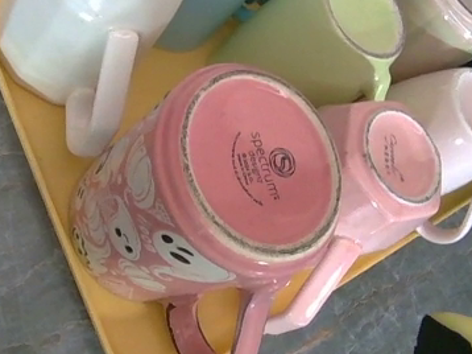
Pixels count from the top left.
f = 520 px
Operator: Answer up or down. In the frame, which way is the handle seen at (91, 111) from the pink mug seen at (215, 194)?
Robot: Up.
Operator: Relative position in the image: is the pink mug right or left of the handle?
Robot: Right.
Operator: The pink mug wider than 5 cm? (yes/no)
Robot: Yes.
